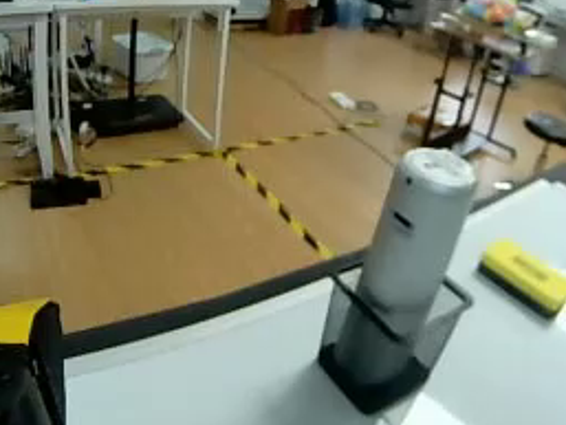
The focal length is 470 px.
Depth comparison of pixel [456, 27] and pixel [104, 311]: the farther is pixel [456, 27].
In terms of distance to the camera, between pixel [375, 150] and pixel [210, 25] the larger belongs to pixel [210, 25].
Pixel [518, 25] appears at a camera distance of 200cm.
